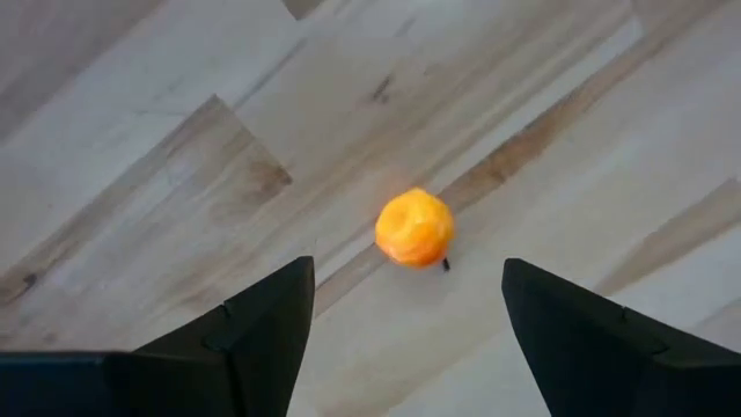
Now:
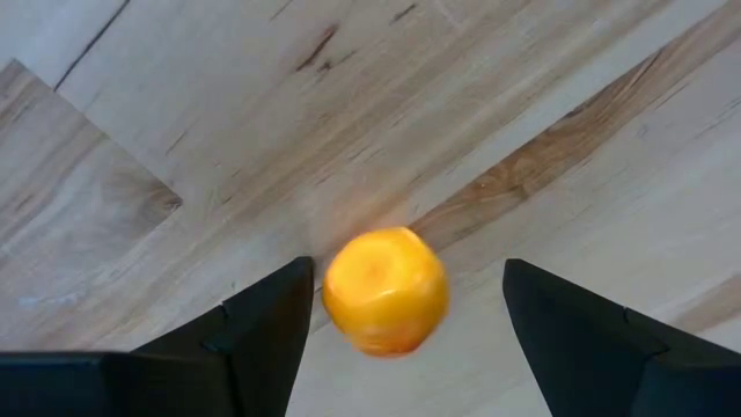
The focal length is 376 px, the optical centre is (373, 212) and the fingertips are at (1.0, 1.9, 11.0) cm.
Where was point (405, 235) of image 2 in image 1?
[422, 194]
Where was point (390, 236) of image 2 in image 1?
[413, 195]
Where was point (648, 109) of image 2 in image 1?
[572, 125]
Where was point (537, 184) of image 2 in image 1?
[510, 171]
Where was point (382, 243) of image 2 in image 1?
[408, 199]
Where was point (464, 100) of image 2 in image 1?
[463, 119]
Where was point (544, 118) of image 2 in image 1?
[511, 130]
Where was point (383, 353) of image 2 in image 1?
[410, 265]
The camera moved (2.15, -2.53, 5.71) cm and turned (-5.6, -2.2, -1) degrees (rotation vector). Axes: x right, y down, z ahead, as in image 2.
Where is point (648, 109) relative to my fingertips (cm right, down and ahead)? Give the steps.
Match in image 1: (572, 125)
Lens distortion: small
Without the rotation = (572, 125) rotated by (5.6, 2.2, 1) degrees = (599, 87)
Shift in x = 599 - 648 = -49 px
Pixels from centre = 599 - 373 = 226 px
Depth = (focal length * move right - pixels from centre * move ahead) / shift = (376 * 2.15 - 226 * 5.71) / (-49) = (808.4 - 1290.46) / (-49) = -482.06 / (-49) = 9.8 cm
Right of the camera = (x - centre x) * depth / focal length = (648 - 373) * 9.8 / 376 = 7.2 cm
Down from the camera = (y - centre y) * depth / focal length = (109 - 212) * 9.8 / 376 = -2.7 cm
Offset = (right, down, depth) - fingertips = (7.2, -2.7, 9.8) - (1.0, 1.9, 11.0) = (6.2, -4.6, -1.2) cm
Between the fingers? no
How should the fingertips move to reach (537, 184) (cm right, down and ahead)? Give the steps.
Match in image 1: (510, 171)
Lens distortion: small
Without the rotation = (510, 171) rotated by (5.6, 2.2, 1) degrees = (530, 135)
Shift in y = 135 - 184 = -49 px
Pixels from centre = 135 - 212 = -77 px
Depth = (focal length * move down - pixels from centre * move ahead) / shift = (376 * (-2.53) - (-77) * 5.71) / (-49) = (-951.28 - (-439.67)) / (-49) = -511.61 / (-49) = 10.4 cm
Right of the camera = (x - centre x) * depth / focal length = (537 - 373) * 10.4 / 376 = 4.5 cm
Down from the camera = (y - centre y) * depth / focal length = (184 - 212) * 10.4 / 376 = -0.8 cm
Offset = (right, down, depth) - fingertips = (4.5, -0.8, 10.4) - (1.0, 1.9, 11.0) = (3.5, -2.7, -0.6) cm
Between the fingers? no
